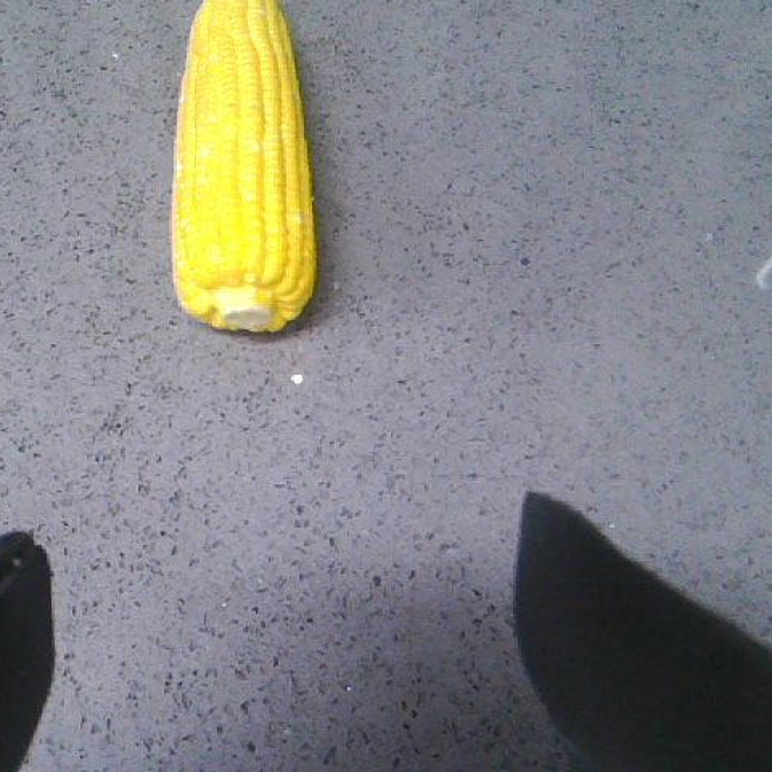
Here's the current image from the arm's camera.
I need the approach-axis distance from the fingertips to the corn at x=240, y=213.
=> The axial distance from the jaws to the corn at x=240, y=213 is 0.17 m.
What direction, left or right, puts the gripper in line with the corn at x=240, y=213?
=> The lateral correction needed for the corn at x=240, y=213 is to the left.
